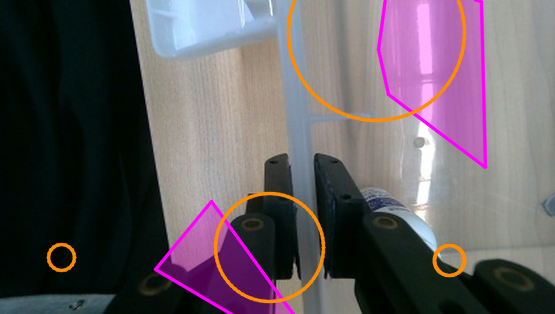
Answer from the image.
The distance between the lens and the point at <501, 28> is 156 millimeters.
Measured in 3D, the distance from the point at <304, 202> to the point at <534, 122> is 176 millimeters.
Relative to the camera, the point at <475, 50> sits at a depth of 158 millimeters.
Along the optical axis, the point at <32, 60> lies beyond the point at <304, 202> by 91 millimeters.
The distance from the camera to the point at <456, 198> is 171 millimeters.
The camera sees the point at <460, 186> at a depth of 170 millimeters.
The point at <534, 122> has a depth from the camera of 163 millimeters.
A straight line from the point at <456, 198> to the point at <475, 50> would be 86 millimeters long.
